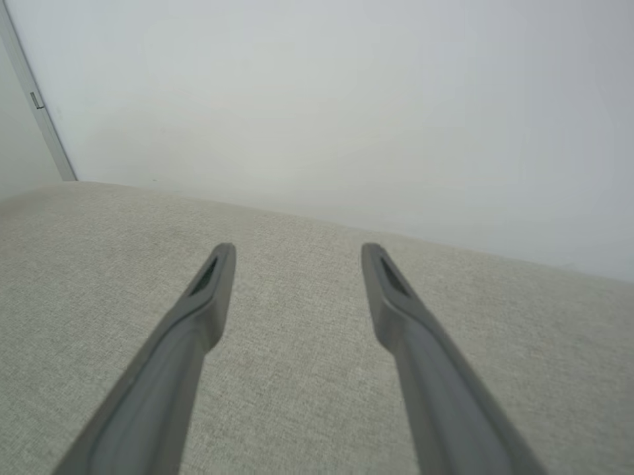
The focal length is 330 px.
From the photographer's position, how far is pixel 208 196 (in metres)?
0.655

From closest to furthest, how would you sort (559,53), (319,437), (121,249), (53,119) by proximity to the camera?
(319,437) → (121,249) → (559,53) → (53,119)

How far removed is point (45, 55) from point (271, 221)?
0.662 metres

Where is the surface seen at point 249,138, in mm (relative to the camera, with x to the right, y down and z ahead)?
(-118, -172, 552)

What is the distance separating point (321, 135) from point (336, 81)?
0.263 ft

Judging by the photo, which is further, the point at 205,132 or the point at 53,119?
the point at 53,119

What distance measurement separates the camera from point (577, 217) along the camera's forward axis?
444 millimetres

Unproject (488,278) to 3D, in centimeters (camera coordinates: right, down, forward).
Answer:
(15.7, 3.8, 30.7)

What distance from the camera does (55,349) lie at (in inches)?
8.58

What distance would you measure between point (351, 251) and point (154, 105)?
0.498 m

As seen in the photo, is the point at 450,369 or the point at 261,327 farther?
the point at 261,327

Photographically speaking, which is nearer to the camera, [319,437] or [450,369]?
[450,369]

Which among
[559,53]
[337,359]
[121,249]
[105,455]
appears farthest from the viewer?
[559,53]

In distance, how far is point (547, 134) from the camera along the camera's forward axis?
409 mm

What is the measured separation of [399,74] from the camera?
1.404ft

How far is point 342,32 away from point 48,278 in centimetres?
44.7

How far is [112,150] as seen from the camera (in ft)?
2.257

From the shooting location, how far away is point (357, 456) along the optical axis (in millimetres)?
172

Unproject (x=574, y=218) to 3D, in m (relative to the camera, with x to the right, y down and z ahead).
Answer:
(0.344, -0.025, 0.446)

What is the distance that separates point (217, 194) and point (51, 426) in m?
0.507

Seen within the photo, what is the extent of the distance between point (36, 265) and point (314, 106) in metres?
0.404

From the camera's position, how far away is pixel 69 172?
77.3cm

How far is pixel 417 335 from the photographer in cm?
7.5
